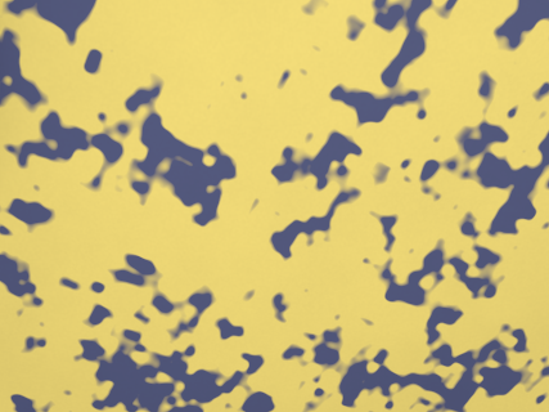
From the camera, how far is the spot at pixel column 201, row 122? 11.2 cm
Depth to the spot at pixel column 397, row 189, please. 12.0 cm
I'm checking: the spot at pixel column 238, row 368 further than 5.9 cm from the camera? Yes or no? yes
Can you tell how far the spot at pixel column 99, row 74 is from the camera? 10.7 cm
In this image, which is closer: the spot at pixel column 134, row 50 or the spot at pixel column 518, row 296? the spot at pixel column 134, row 50
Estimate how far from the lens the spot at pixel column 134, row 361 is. 12.7 cm
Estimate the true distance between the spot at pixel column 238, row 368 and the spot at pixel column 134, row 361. 2.7 cm
